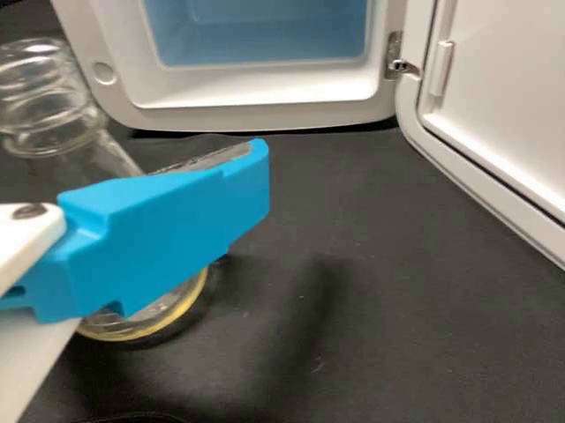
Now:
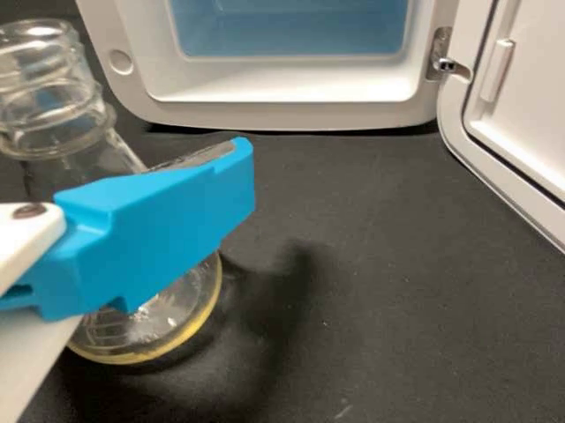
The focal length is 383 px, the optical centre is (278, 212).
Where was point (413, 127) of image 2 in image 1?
[377, 122]
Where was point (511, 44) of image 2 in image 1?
[451, 44]
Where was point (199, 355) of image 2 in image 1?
[190, 331]
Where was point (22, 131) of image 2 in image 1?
[27, 133]
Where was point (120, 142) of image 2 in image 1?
[112, 142]
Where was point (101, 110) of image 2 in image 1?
[94, 114]
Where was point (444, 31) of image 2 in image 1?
[397, 34]
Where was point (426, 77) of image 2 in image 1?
[385, 76]
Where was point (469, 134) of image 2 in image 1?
[423, 126]
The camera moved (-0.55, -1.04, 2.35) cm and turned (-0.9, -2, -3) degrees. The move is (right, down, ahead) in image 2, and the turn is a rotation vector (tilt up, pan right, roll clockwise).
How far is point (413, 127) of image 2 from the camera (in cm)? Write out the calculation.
Match in image 1: (377, 122)
Lens distortion: small
With the camera's turn undone = (377, 122) rotated by (0.9, 2, 3) degrees = (397, 120)
Disparity in x = 397 - 413 = -16 px
Pixels from centre = 397 - 278 = 119 px
Depth = (focal length * move right - pixels from centre * move ahead) / disparity = (383 * (-0.55) - 119 * 2.35) / (-16) = (-210.65 - 279.65) / (-16) = -490.3 / (-16) = 30.6 cm
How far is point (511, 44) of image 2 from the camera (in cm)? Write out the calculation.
Match in image 1: (451, 44)
Lens distortion: small
With the camera's turn undone = (451, 44) rotated by (0.9, 2, 3) degrees = (478, 44)
Disparity in x = 478 - 511 = -33 px
Pixels from centre = 478 - 278 = 200 px
Depth = (focal length * move right - pixels from centre * move ahead) / disparity = (383 * (-0.55) - 200 * 2.35) / (-33) = (-210.65 - 470) / (-33) = -680.65 / (-33) = 20.6 cm
